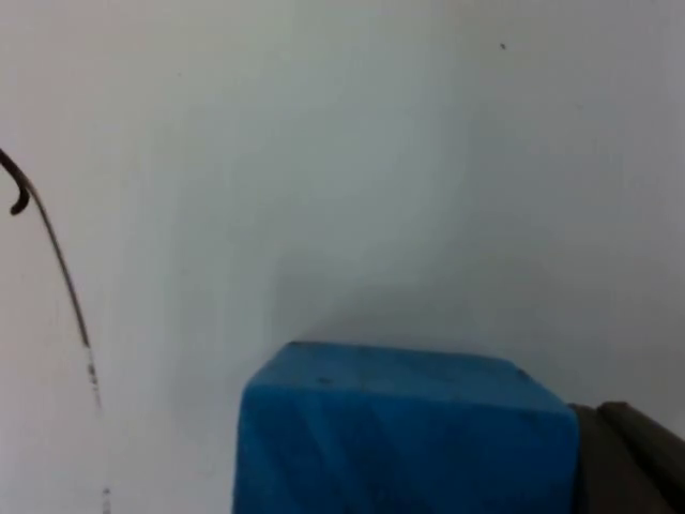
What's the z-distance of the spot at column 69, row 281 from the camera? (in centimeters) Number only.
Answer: 15
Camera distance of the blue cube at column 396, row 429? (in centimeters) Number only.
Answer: 10
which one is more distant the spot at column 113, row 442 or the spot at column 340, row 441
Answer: spot at column 113, row 442
